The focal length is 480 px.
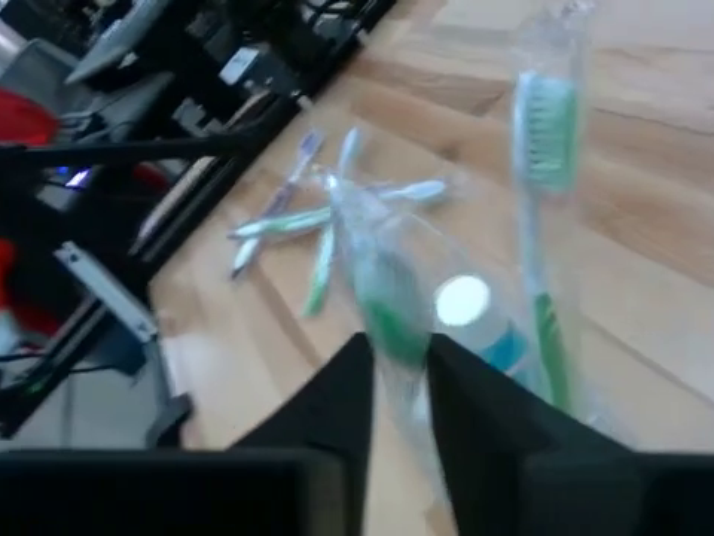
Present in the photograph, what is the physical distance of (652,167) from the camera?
0.27 metres

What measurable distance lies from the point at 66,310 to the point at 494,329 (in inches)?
63.06

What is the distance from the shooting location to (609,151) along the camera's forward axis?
0.30 metres

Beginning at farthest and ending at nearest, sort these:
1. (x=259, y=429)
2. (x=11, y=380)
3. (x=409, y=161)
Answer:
(x=11, y=380)
(x=409, y=161)
(x=259, y=429)

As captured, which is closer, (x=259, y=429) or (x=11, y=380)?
(x=259, y=429)

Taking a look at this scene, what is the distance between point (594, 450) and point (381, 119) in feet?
1.49

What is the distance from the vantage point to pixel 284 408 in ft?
0.23

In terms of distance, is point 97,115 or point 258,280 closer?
point 258,280

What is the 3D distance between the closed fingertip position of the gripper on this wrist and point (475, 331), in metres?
0.08

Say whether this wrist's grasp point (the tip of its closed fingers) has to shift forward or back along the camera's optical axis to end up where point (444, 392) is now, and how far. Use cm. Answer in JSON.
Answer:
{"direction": "back", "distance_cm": 2.0}

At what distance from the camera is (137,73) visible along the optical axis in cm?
105.0

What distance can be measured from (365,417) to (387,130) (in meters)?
0.42

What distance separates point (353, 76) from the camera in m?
0.57

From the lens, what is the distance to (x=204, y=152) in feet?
1.92

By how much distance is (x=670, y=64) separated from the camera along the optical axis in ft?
0.99

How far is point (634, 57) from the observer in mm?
323

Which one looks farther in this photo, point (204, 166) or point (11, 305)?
point (11, 305)

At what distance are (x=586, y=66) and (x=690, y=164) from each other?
0.12 meters

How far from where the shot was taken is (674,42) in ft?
1.01

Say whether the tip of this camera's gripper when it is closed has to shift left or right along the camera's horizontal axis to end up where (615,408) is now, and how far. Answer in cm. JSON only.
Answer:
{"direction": "right", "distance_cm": 10.9}

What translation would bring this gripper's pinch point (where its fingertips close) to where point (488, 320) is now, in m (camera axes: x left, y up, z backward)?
(-0.040, -0.001, -0.075)

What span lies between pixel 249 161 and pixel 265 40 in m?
0.15

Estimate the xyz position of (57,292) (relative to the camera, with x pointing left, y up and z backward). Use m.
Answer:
(0.903, -0.074, -1.438)

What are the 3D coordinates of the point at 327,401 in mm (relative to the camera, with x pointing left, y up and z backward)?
(4, -20, -72)

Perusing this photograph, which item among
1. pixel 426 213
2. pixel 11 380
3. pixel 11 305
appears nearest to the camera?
pixel 426 213

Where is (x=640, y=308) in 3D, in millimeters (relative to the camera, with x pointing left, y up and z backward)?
(-139, -20, -238)

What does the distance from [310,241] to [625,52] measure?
0.930 ft
